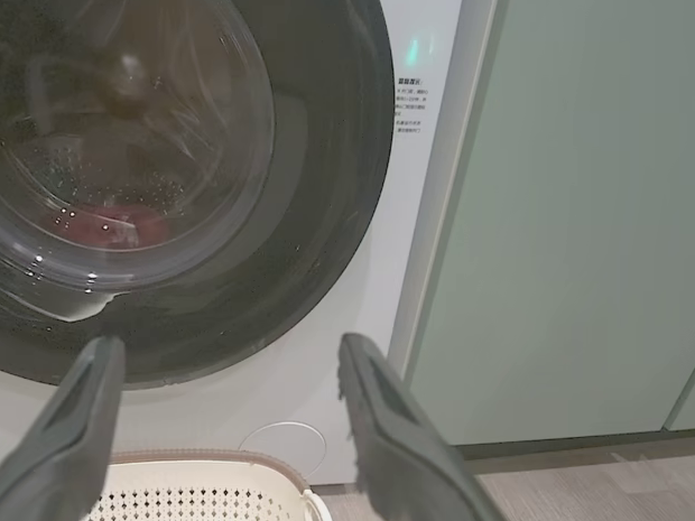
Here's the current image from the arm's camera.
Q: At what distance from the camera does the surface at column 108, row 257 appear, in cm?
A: The surface at column 108, row 257 sits about 52.5 cm away.
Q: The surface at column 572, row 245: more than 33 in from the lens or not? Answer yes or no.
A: no
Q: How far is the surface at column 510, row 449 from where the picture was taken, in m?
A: Somewhere near 0.839 m.
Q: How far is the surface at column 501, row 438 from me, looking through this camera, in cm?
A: Maybe 77.9 cm.
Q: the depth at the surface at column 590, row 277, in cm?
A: I'd say 67.7 cm.
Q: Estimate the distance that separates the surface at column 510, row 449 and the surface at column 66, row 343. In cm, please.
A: I'd say 64.2 cm.
